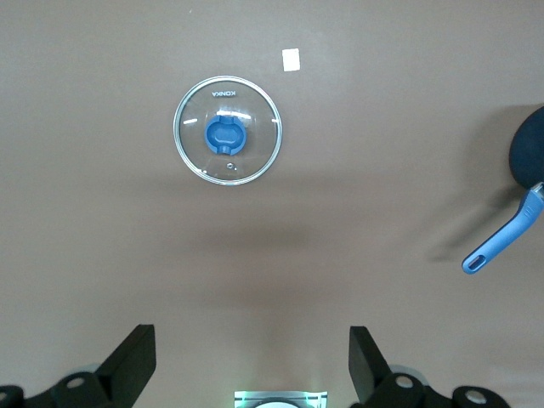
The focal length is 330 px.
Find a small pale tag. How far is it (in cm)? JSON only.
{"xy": [290, 60], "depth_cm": 49.8}
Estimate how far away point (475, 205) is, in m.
0.581
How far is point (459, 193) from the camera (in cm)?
57.3
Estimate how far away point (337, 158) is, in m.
0.547
